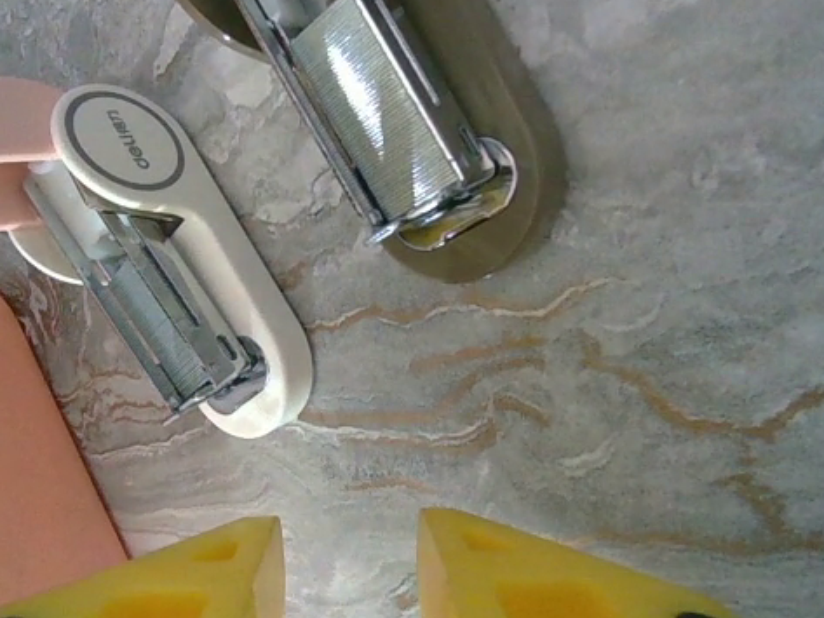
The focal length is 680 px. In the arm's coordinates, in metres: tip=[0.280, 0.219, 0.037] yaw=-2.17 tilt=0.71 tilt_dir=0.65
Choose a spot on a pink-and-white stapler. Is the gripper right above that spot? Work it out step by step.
Pink-and-white stapler: at (176, 279)
Where the gripper would land: (435, 482)
Offset right in the picture ≈ -0.041 m
Offset up in the picture ≈ 0.031 m
Picture right, in the arm's axes = (cos(yaw), sin(yaw)) = (cos(-2.17), sin(-2.17)) = (-0.564, -0.826)
Picture up, in the arm's axes = (-sin(yaw), cos(yaw)) = (0.826, -0.564)
Move = offset right × picture right + offset up × picture up = -0.041 × (-0.564, -0.826) + 0.031 × (0.826, -0.564) = (0.049, 0.016) m
New position = tip + move = (0.280, 0.219) + (0.049, 0.016) = (0.329, 0.235) m
Distance to move = √(0.049² + 0.016²) = 0.052 m
Lined up (within 0.02 m)? 0.052 ≥ 0.02, so no
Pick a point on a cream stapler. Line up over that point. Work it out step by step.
Cream stapler: at (359, 98)
Where the gripper would land: (435, 482)
Offset right in the picture ≈ 0.000 m
Offset up in the picture ≈ 0.060 m
Picture right, in the arm's axes = (cos(yaw), sin(yaw)) = (cos(-2.17), sin(-2.17)) = (-0.564, -0.826)
Picture up, in the arm's axes = (-sin(yaw), cos(yaw)) = (0.826, -0.564)
Move = offset right × picture right + offset up × picture up = 0.000 × (-0.564, -0.826) + 0.060 × (0.826, -0.564) = (0.050, -0.034) m
New position = tip + move = (0.280, 0.219) + (0.050, -0.034) = (0.330, 0.185) m
Distance to move = √(0.050² + (-0.034)²) = 0.060 m
Lined up to begin with (within 0.02 m)? 0.060 ≥ 0.02, so no
